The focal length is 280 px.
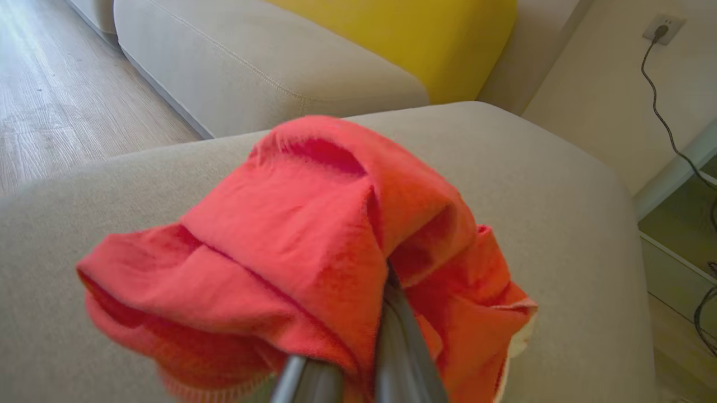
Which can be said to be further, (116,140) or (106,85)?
(106,85)

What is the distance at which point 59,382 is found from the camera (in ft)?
0.42

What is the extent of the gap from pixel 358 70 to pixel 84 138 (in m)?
0.79

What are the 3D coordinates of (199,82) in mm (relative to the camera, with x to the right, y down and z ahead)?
(-416, -311, 720)

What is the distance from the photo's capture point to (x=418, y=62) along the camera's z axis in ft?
2.76

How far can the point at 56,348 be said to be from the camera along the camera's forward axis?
0.451 ft

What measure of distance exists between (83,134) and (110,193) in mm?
830

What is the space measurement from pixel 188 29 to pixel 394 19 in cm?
59.6

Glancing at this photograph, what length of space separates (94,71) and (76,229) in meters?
1.30

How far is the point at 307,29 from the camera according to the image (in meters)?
0.84

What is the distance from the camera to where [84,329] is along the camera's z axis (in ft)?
0.47

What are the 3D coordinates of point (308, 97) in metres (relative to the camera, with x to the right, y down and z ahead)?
(-0.088, -0.188, 0.502)

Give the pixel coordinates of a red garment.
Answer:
(314, 223)

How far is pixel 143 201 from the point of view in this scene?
8.43 inches

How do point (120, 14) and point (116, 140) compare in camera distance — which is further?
point (120, 14)

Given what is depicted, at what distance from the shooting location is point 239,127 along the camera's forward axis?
64.6 cm

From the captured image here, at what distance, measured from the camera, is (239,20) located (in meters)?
0.76

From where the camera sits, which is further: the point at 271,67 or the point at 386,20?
the point at 386,20
